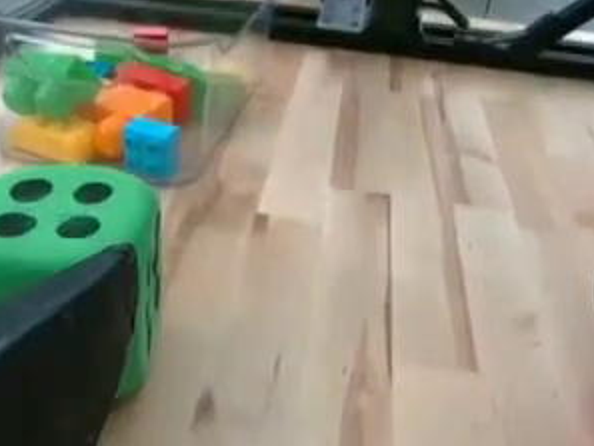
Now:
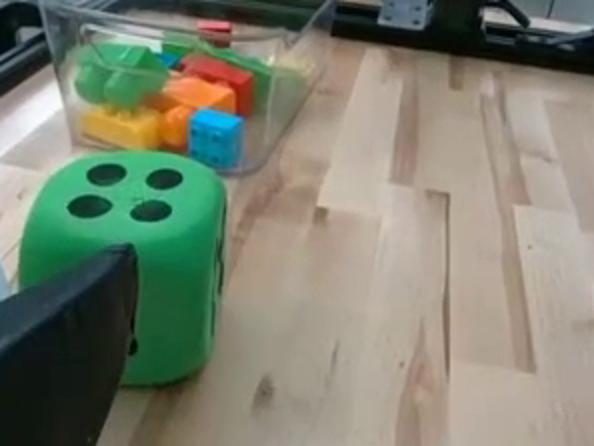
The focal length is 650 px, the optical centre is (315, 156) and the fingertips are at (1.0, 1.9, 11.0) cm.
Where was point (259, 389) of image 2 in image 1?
[199, 403]
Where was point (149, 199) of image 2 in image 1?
[76, 214]
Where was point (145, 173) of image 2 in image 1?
[72, 187]
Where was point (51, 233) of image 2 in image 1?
out of view
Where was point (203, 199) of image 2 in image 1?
[134, 212]
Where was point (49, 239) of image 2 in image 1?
out of view
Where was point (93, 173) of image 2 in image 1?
[16, 189]
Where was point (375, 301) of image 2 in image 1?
[317, 308]
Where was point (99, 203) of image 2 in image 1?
[22, 220]
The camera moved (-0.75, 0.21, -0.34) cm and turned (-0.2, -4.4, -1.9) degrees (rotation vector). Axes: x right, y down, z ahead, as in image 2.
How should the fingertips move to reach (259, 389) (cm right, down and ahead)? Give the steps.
Match in image 1: (199, 403)
Lens distortion: small
Without the rotation = (199, 403) rotated by (0.2, 4.4, 1.9) degrees = (242, 395)
Shift in x = 242 - 259 = -17 px
Pixels from centre = 242 - 315 = -73 px
Depth = (focal length * move right - pixels from centre * move ahead) / shift = (650 * (-0.75) - (-73) * (-0.34)) / (-17) = (-487.5 - 24.82) / (-17) = -512.32 / (-17) = 30.1 cm
Right of the camera = (x - centre x) * depth / focal length = (259 - 315) * 30.1 / 650 = -2.6 cm
Down from the camera = (y - centre y) * depth / focal length = (389 - 156) * 30.1 / 650 = 10.8 cm
From the fingertips = (right, down, depth) - fingertips = (-2.6, 10.8, 30.1) - (1.0, 1.9, 11.0) = (-3.6, 8.9, 19.1) cm
Would closing now pinch that exact spot? no
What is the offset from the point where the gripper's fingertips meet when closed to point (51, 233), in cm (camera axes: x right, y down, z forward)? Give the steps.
Match in image 1: out of view, so can't triangulate
Estimated depth ~ 25.5 cm
Right of the camera = (x - centre x) * depth / focal length = (51 - 315) * 25.5 / 650 = -10.4 cm
Down from the camera = (y - centre y) * depth / focal length = (233 - 156) * 25.5 / 650 = 3.0 cm
From the fingertips = (right, down, depth) - fingertips = (-10.4, 3.0, 25.5) - (1.0, 1.9, 11.0) = (-11.4, 1.1, 14.5) cm
Would closing now pinch that exact spot? no
